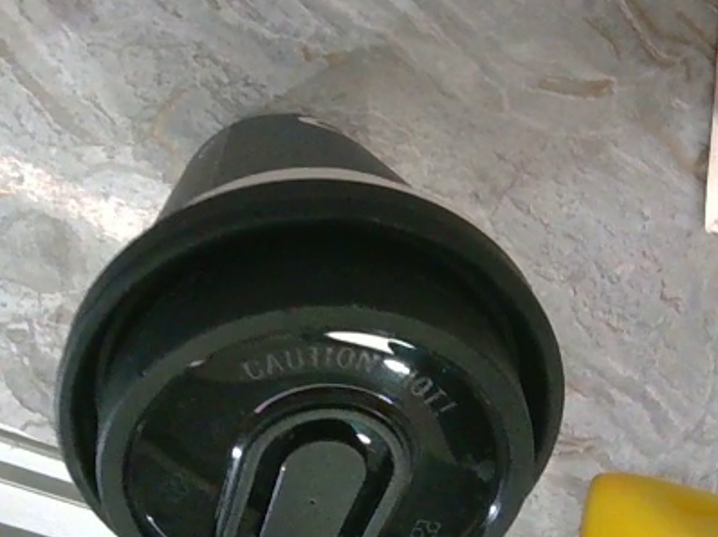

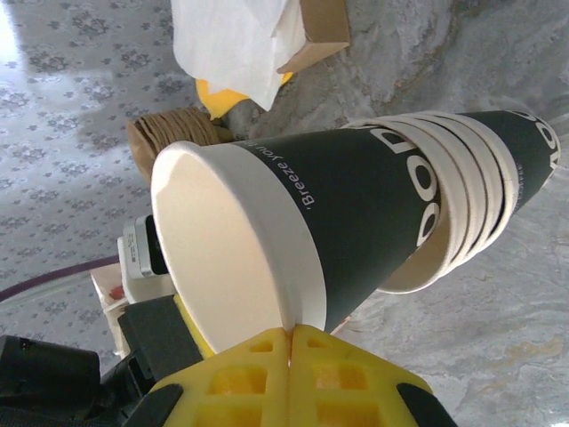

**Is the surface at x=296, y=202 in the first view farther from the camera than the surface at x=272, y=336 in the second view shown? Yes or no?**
Yes.

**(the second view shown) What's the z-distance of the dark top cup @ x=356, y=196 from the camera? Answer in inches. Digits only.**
4.3

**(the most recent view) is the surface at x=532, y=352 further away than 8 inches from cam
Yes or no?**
Yes.

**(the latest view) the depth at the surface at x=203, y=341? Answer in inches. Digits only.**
5.9

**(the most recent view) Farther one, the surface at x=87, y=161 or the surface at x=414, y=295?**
surface at x=87, y=161

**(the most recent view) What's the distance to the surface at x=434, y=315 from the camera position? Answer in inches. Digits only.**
14.2

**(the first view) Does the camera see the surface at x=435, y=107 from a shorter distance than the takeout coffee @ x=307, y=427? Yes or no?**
No.

